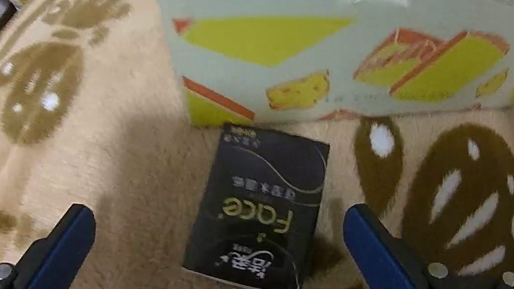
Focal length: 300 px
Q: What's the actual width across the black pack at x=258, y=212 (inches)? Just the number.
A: 1.8
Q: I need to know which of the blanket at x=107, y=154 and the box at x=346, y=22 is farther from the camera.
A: blanket
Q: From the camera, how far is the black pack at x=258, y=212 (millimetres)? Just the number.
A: 110
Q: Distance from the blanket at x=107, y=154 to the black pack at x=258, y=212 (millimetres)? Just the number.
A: 86
